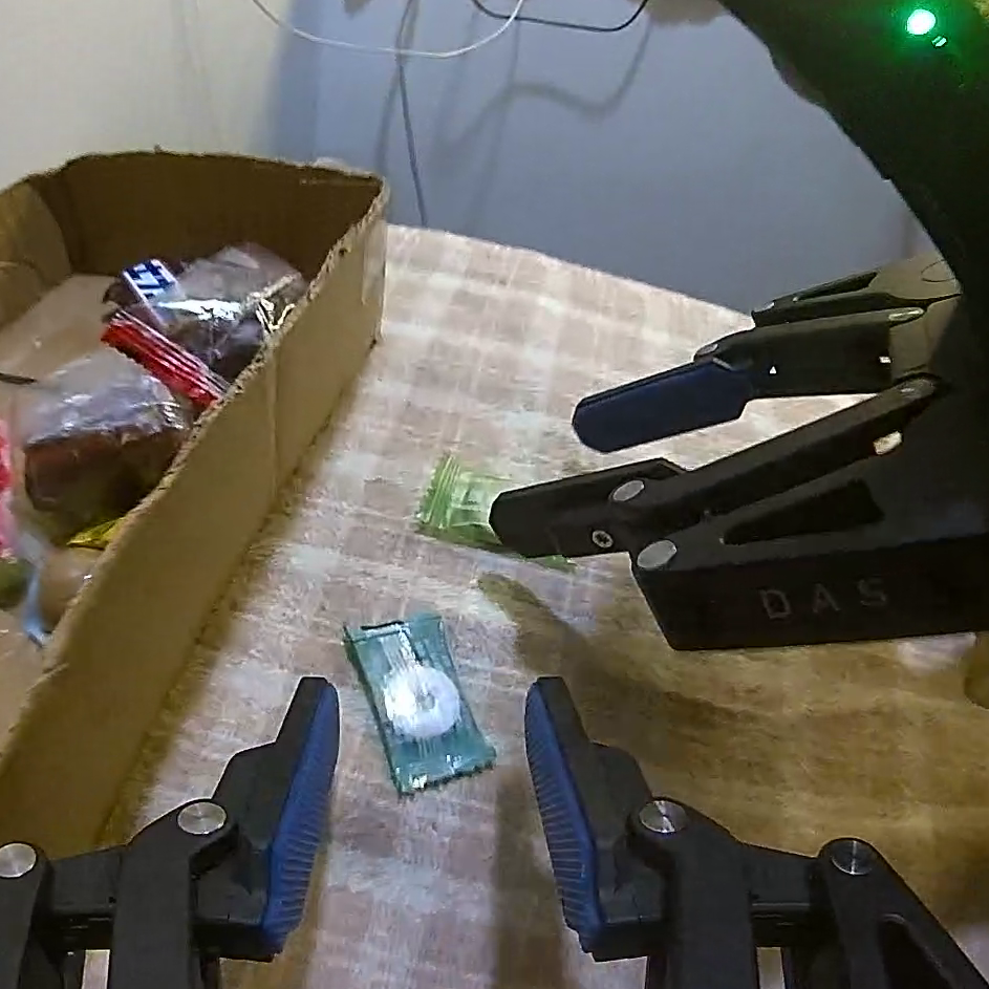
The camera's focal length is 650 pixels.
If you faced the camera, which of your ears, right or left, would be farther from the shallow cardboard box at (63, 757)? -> Left
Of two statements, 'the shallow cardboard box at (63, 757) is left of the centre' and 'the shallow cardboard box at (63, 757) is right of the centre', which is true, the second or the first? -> The first
